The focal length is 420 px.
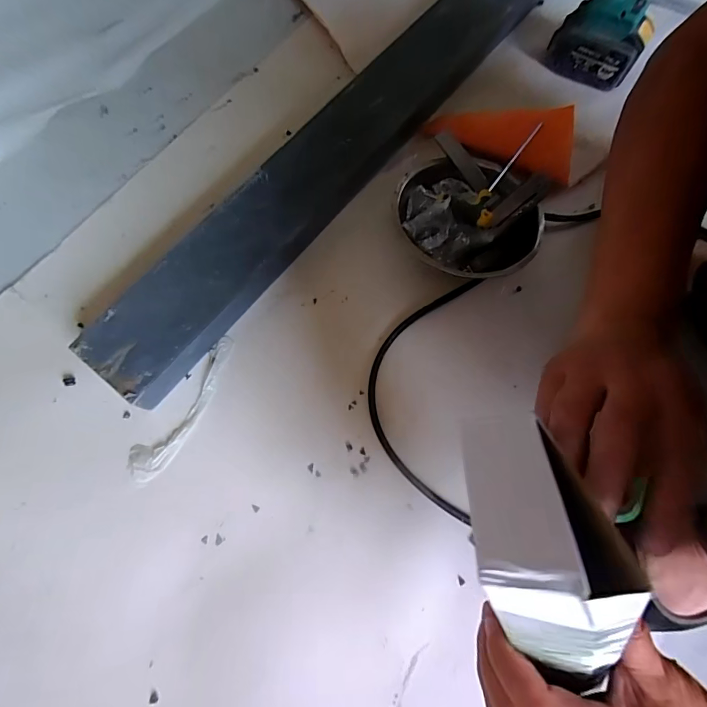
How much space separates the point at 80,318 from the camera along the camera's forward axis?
1.691 ft

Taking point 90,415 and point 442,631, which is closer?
point 442,631

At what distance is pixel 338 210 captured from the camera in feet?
1.858

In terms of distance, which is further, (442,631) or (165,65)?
(165,65)

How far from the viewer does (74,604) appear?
1.371 feet

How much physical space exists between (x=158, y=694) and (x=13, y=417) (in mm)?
331

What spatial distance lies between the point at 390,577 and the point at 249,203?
453mm

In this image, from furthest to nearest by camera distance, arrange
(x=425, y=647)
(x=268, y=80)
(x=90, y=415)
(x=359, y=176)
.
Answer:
1. (x=268, y=80)
2. (x=359, y=176)
3. (x=90, y=415)
4. (x=425, y=647)

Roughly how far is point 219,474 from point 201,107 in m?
0.567

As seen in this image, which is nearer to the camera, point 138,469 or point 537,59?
point 138,469

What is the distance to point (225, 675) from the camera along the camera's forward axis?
41.1 centimetres

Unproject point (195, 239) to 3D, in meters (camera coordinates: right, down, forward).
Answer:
(-0.193, -0.140, 0.488)

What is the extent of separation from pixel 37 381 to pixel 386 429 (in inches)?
16.48

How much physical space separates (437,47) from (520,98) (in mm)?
147

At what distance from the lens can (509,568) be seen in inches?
7.07

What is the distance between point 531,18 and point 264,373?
0.755 meters

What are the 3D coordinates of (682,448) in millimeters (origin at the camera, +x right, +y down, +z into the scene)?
(166, 47, 226)

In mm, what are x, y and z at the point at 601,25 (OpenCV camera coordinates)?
(350, -466, 595)

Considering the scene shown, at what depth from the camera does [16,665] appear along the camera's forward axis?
1.309 feet

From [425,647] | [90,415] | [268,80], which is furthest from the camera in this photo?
[268,80]

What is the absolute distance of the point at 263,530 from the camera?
1.471ft

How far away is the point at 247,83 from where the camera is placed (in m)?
0.661

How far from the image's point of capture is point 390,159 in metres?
0.598
